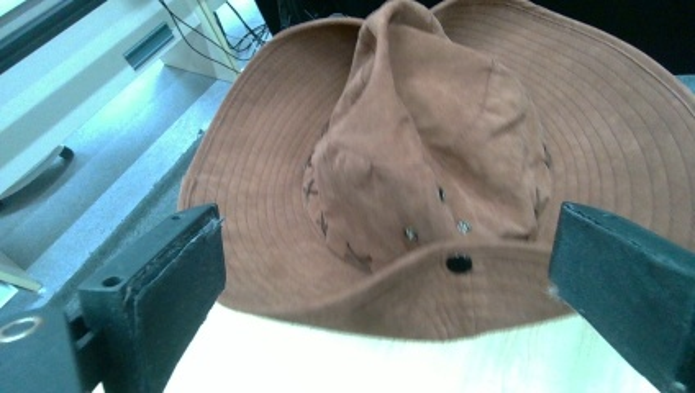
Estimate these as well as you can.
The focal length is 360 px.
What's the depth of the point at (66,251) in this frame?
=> 133.5cm.
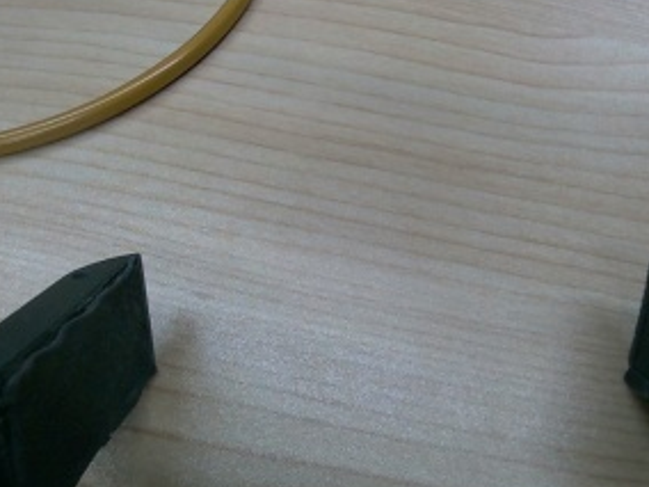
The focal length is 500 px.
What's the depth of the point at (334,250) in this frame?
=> 11.5cm.
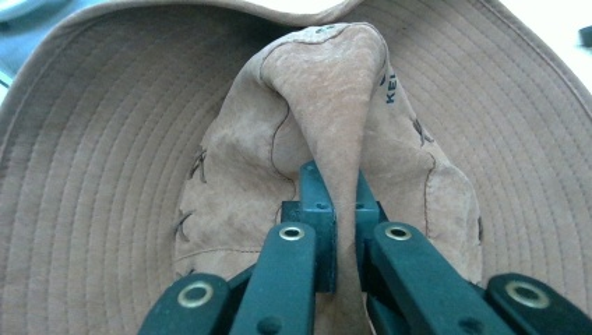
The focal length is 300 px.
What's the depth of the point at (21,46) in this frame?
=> 136.7cm.
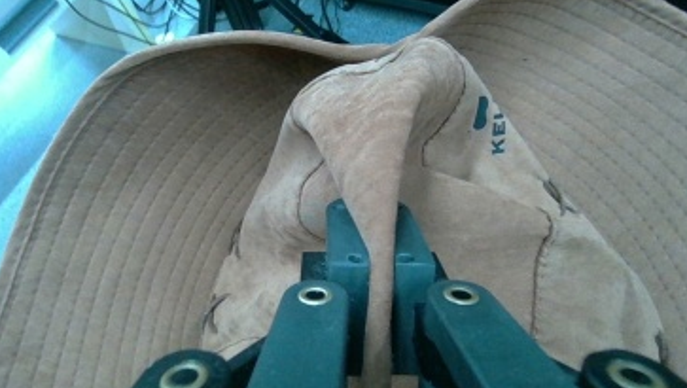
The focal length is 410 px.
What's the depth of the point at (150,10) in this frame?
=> 145.3cm.
